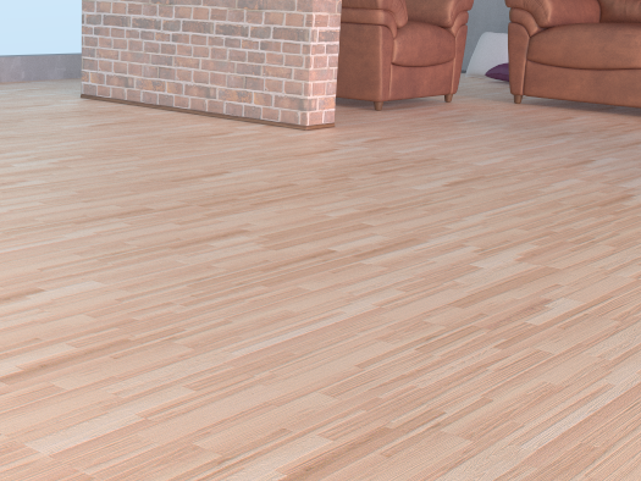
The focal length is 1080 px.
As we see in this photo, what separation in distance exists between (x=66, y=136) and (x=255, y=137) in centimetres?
74

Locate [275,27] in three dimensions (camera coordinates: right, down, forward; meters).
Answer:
(-0.19, -0.90, 4.59)

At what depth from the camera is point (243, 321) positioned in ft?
6.40

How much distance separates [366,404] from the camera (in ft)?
5.24

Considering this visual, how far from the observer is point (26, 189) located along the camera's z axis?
302 centimetres

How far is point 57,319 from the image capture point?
1.90 m

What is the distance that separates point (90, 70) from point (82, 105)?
0.32 meters

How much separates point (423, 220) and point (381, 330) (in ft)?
3.26

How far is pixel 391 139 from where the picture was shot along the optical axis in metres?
4.42

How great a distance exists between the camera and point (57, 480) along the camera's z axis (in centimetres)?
129

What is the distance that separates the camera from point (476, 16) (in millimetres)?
8071

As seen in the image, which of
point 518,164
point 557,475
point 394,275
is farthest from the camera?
point 518,164

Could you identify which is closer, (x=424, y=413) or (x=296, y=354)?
(x=424, y=413)

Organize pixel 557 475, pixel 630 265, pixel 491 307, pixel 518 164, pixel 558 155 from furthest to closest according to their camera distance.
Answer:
pixel 558 155, pixel 518 164, pixel 630 265, pixel 491 307, pixel 557 475

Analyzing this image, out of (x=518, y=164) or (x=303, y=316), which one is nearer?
(x=303, y=316)

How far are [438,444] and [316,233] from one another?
4.11 ft

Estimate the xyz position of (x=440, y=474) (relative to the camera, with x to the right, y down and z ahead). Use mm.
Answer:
(151, 297, 1384)

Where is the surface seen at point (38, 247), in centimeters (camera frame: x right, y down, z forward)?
(-63, 1, 239)

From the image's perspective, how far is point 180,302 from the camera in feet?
6.71

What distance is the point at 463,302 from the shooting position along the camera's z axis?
2165mm

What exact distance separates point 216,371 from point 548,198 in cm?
187

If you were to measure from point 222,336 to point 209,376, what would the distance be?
20 centimetres

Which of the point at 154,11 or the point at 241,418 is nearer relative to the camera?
the point at 241,418
